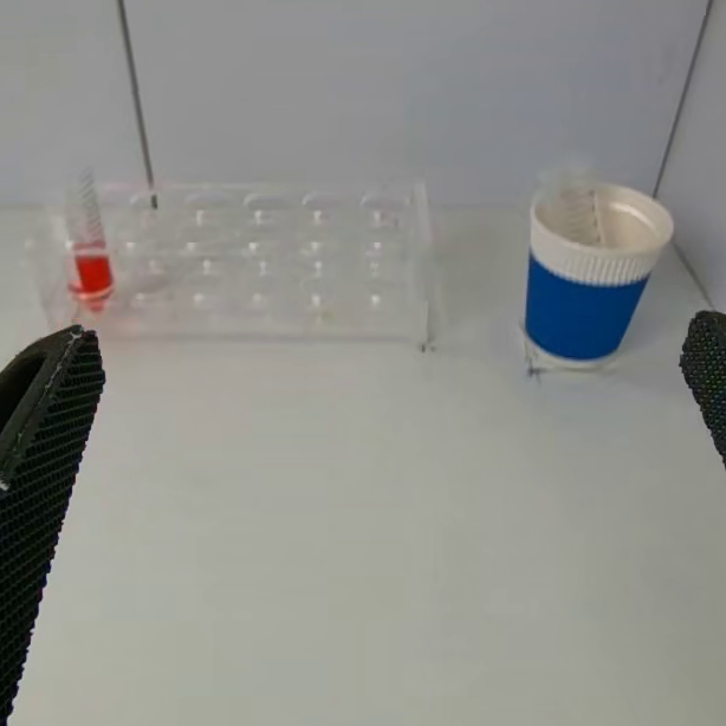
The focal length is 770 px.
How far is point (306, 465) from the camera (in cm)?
40.2
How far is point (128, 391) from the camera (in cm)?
44.6
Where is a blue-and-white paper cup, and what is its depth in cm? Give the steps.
Location: (588, 278)
Edges: (593, 365), (604, 184)
Apparent size = √((604 − 593)² + (365 − 184)²) = 181 px
Physical size ≈ 10.5 cm
Distance = focal length × physical size / apparent size = 770 × 10.5 / 181 = 44.7 cm
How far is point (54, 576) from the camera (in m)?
0.35
